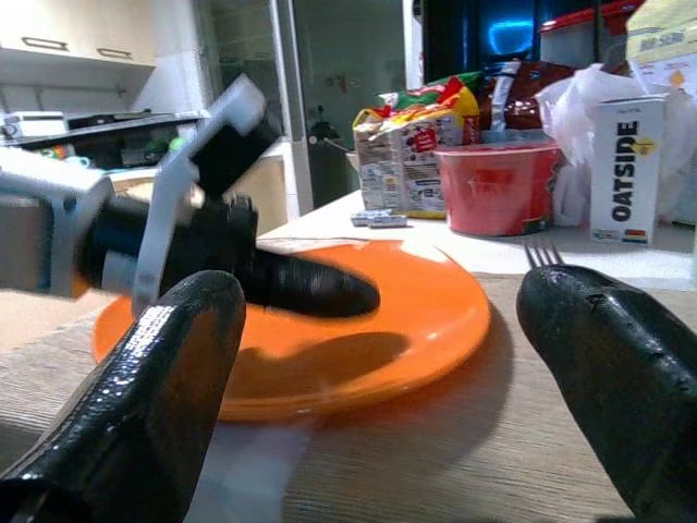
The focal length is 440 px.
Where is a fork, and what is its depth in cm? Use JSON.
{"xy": [540, 253], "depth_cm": 35.9}
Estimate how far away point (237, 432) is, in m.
0.166
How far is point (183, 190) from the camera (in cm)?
18.3
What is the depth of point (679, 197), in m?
0.375
